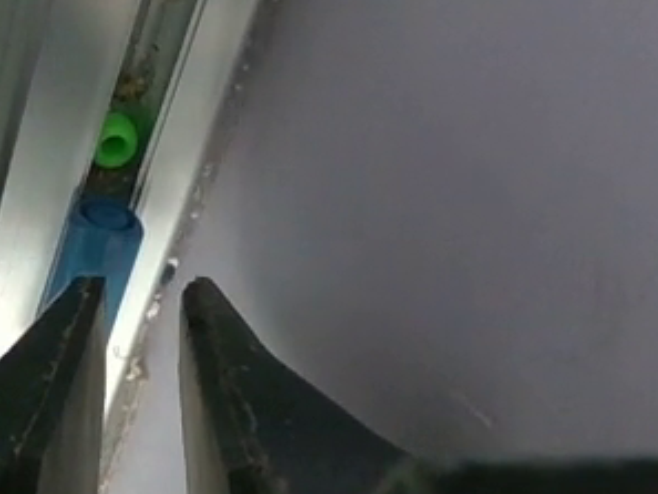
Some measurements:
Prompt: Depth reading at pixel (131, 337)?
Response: Roughly 0.173 meters.

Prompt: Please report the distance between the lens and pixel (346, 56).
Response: Roughly 0.131 meters.

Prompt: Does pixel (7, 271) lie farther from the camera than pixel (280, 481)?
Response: Yes.

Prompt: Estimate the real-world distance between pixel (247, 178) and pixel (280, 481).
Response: Roughly 0.083 meters.

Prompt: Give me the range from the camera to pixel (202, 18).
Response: Roughly 0.144 meters.

